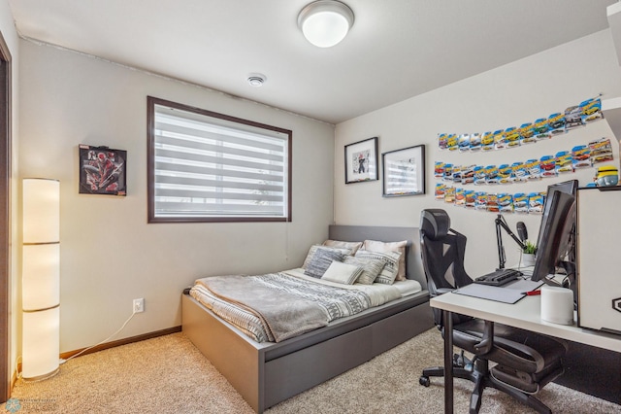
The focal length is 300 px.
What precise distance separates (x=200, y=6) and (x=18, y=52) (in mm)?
1498

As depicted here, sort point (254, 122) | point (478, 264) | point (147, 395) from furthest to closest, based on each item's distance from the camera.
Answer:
point (254, 122) > point (478, 264) > point (147, 395)

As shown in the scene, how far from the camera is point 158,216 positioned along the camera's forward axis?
9.43 ft

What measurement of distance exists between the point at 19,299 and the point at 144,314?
0.88 metres

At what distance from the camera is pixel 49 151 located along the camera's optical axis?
235 centimetres

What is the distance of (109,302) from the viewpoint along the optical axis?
102 inches

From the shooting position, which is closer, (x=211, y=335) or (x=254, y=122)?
(x=211, y=335)

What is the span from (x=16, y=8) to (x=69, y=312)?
2.20m

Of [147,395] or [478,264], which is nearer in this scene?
[147,395]

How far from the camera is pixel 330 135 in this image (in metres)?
4.34

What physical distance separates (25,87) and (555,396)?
4.28m

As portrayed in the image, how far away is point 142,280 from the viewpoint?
2750 millimetres

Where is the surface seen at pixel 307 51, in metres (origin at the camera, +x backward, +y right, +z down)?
(-2.44, -0.03, -1.28)

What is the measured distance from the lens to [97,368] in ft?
7.30

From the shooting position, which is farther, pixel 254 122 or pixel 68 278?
pixel 254 122

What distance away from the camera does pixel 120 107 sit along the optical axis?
2.68m

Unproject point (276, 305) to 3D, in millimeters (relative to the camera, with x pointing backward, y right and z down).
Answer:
(-2109, -244, 697)

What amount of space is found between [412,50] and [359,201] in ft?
6.47

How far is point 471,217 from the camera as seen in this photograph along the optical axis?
2.89 meters

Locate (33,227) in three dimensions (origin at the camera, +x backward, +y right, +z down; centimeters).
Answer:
(-202, -187, 14)

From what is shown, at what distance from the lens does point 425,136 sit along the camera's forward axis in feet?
10.8

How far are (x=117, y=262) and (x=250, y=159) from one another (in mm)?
1698

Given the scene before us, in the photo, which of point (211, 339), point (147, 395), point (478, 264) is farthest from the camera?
point (478, 264)
